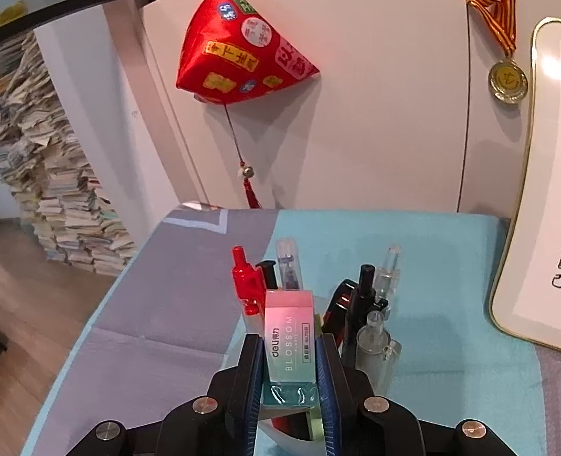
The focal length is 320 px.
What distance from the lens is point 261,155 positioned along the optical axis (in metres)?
0.589

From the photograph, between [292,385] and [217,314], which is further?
[217,314]

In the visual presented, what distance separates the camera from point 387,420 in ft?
0.216

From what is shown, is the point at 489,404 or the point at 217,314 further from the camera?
the point at 217,314

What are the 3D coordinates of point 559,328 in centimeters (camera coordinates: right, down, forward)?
(21.2, 6.9, 16.8)

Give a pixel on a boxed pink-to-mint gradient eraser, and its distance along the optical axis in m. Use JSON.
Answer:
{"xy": [288, 337], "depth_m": 0.116}

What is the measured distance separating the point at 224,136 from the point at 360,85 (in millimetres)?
267

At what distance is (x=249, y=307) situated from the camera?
142 millimetres

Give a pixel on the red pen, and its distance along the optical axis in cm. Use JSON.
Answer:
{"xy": [247, 282], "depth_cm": 13.7}

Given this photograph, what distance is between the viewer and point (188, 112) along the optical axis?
0.571 meters

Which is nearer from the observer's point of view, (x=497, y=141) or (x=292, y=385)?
(x=292, y=385)

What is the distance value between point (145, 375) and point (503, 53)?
0.581 metres

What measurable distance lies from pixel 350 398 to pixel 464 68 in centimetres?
47.4

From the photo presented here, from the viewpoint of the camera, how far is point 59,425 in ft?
0.676

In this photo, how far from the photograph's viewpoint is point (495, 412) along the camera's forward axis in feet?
0.515

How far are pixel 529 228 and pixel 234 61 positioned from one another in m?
0.355

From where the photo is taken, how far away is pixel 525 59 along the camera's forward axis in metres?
0.316

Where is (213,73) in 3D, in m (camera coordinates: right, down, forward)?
(-0.081, -0.186, 0.352)

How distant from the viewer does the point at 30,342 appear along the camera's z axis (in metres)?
1.013

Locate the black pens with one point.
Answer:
(358, 306)
